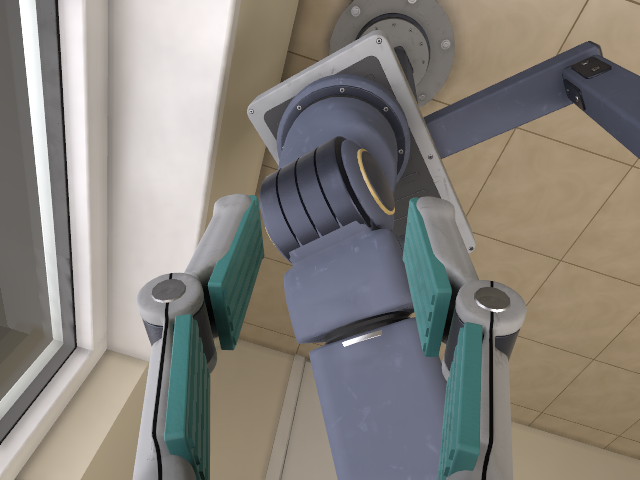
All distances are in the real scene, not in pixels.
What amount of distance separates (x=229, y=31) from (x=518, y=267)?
4.845ft

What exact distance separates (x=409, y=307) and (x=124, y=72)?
1.576 ft

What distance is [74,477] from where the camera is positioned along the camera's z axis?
677 millimetres

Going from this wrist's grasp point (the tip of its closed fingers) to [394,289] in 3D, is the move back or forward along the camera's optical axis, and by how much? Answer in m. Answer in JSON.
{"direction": "forward", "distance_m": 0.134}

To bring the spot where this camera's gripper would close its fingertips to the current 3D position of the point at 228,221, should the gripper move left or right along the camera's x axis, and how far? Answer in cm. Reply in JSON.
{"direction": "left", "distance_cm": 3.0}

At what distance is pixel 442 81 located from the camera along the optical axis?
130.1cm

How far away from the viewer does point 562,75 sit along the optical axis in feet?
1.347

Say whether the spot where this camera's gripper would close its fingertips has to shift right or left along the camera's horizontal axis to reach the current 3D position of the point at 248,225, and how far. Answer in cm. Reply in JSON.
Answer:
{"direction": "left", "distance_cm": 2.5}

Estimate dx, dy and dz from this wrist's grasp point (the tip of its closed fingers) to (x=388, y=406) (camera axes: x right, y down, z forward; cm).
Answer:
(3.6, 9.4, 12.2)

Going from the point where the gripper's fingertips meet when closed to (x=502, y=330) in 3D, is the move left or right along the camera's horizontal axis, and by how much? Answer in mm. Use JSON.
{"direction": "right", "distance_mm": 35}

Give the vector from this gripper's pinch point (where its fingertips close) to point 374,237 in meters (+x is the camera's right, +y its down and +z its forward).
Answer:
(0.032, -0.005, 0.153)

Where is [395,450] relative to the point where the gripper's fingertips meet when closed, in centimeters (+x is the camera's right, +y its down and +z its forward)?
(3.9, 11.5, 11.2)

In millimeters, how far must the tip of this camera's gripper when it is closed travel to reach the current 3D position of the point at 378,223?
170

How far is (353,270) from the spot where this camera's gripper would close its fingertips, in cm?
15.3

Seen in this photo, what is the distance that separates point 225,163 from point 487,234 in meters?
1.041

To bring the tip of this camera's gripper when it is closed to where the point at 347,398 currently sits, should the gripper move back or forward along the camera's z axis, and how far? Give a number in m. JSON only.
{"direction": "forward", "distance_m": 0.130}

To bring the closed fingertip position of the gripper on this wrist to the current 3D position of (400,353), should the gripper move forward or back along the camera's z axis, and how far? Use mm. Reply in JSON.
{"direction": "forward", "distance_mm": 130}

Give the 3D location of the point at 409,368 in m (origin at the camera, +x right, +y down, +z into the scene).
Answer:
(0.053, 0.076, 0.262)

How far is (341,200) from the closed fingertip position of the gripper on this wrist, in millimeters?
156

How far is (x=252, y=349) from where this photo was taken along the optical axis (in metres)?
2.068
